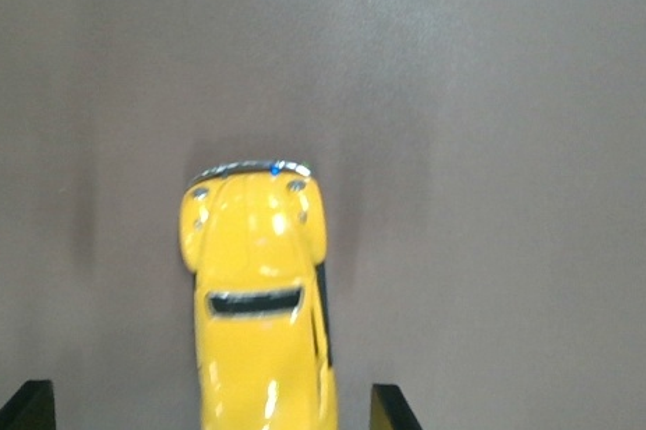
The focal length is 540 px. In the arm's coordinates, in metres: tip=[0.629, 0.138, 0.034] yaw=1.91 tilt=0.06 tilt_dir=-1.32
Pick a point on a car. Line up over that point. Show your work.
Car: at (260, 330)
Spot straight below the gripper: (217, 395)
Error right in the picture ≈ 0.013 m
Error up in the picture ≈ 0.023 m
Picture right, in the arm's axes = (cos(yaw), sin(yaw)) = (cos(1.91), sin(1.91)) = (-0.333, 0.943)
Picture up, in the arm's axes = (-sin(yaw), cos(yaw)) = (-0.943, -0.333)
Move = error right × picture right + error up × picture up = 0.013 × (-0.333, 0.943) + 0.023 × (-0.943, -0.333) = (-0.026, 0.005) m
New position = tip + move = (0.629, 0.138) + (-0.026, 0.005) = (0.603, 0.143) m
Distance to move = √((-0.026)² + 0.005²) = 0.026 m
Already lined up (within 0.02 m)? 0.026 ≥ 0.02, so no
